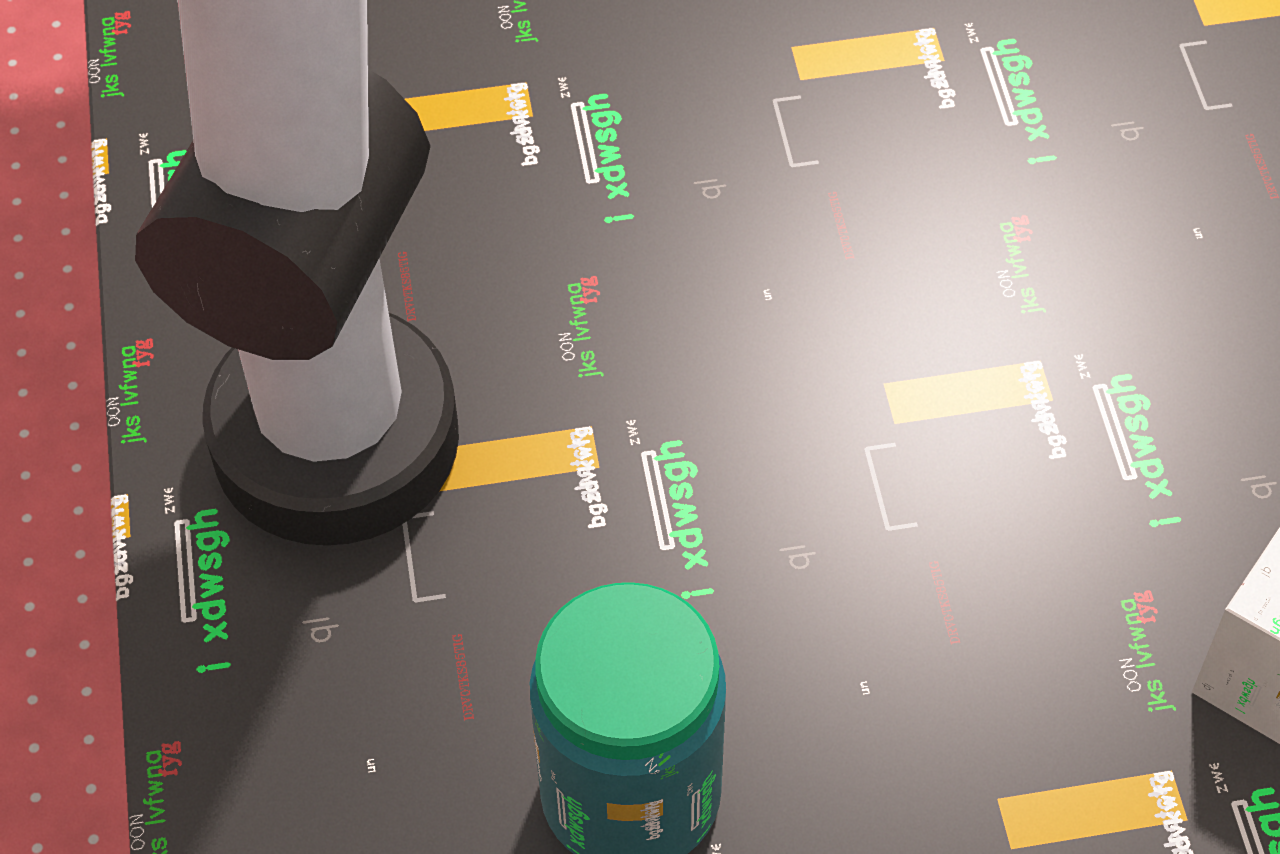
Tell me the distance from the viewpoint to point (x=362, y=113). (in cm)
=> ~83.2 centimetres
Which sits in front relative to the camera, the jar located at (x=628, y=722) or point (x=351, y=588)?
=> the jar located at (x=628, y=722)
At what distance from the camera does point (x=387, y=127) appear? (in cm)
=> ~87.7 centimetres
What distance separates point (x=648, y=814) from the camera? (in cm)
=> ~86.8 centimetres
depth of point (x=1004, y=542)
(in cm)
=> ~99.8 centimetres
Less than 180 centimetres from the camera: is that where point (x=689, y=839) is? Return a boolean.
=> true
